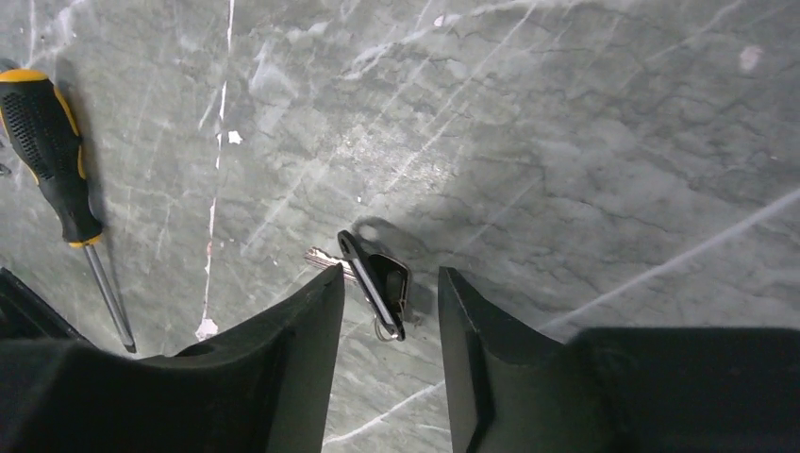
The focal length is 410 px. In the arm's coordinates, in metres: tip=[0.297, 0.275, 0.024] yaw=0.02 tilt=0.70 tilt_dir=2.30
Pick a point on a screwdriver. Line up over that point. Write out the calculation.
Screwdriver: at (40, 125)
Going straight down, the gripper lands at: (408, 262)
Error right in the picture ≈ -0.206 m
Error up in the picture ≈ 0.044 m
Picture right, in the arm's axes = (cos(yaw), sin(yaw)) = (cos(0.02), sin(0.02)) = (1.000, 0.020)
Picture up, in the arm's axes = (-sin(yaw), cos(yaw)) = (-0.020, 1.000)
Move = error right * picture right + error up * picture up = -0.206 * (1.000, 0.020) + 0.044 * (-0.020, 1.000) = (-0.207, 0.040) m
Goal = tip + move = (0.297, 0.275) + (-0.207, 0.040) = (0.090, 0.315) m
Distance to move = sqrt((-0.207)^2 + 0.040^2) = 0.211 m
Lined up before the move (within 0.02 m)? 0.211 >= 0.02, so no
